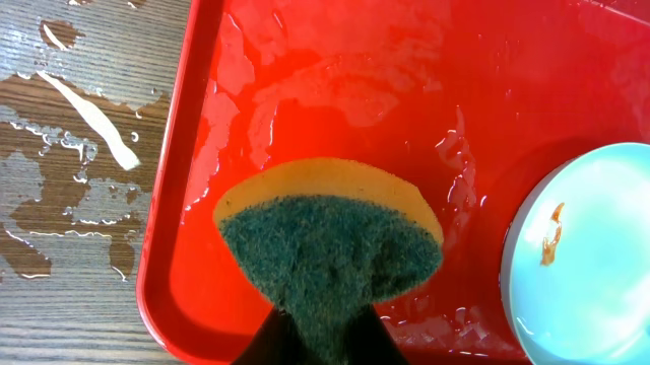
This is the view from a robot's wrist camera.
Where in the image do you see a plate, and how far from the camera (in mm)? (Use 'unknown' if it's out of view.)
(588, 265), 252mm
Give the pixel coordinates of the yellow-and-green sponge. (Use 'unknown' if it's out of view.)
(330, 243)
